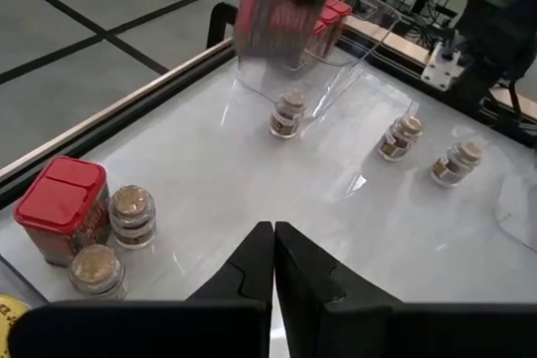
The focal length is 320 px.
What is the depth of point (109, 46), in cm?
189.2
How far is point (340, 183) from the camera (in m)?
0.420
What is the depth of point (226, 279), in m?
0.066
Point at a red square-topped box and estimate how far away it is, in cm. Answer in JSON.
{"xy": [61, 212], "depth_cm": 23.7}
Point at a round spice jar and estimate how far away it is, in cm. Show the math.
Location: (96, 268)
Endpoints: (70, 272), (125, 272)
Size in the image = 125 - 70 = 55 px
Physical size ≈ 4.1 cm
Depth = focal length * physical size / size in the image = 320 * 4.1 / 55 = 23.9 cm
